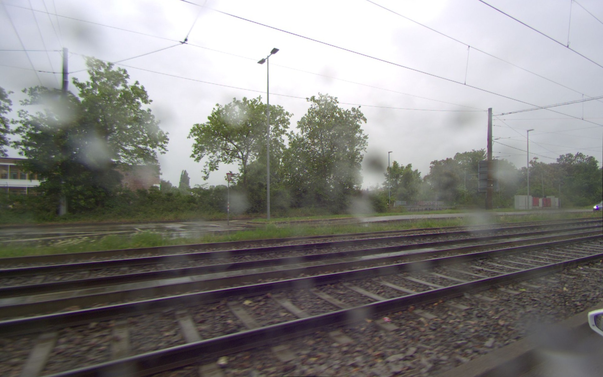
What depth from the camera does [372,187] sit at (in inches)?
1782

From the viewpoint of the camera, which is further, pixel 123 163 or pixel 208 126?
pixel 208 126

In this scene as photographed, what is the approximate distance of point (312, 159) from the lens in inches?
1605

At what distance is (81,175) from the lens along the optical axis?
859 inches

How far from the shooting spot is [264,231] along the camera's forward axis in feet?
31.7

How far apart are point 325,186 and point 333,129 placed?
9130 millimetres

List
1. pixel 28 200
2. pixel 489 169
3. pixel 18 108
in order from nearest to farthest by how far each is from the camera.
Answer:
pixel 28 200
pixel 18 108
pixel 489 169

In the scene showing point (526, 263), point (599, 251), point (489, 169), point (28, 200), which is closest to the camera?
point (526, 263)

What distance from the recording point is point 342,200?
37642mm

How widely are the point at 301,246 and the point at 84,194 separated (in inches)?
828

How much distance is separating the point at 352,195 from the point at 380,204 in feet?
18.5

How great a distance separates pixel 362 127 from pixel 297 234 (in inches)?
1246

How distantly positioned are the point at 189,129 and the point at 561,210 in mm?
29158

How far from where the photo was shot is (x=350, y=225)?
1186cm

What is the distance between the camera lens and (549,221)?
16234 millimetres

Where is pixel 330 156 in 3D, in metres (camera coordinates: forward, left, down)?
(36.56, -3.14, -3.86)

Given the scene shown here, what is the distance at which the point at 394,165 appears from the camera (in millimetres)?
51650

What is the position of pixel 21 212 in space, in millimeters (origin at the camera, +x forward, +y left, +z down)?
(20617, 18841, 1416)

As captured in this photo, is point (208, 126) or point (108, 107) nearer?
point (108, 107)

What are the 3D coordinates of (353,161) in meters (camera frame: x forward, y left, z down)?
(38.33, -6.21, -3.48)

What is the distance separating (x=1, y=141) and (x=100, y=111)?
19.7 ft

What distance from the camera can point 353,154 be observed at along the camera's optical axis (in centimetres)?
3723

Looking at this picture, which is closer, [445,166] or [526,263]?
[526,263]
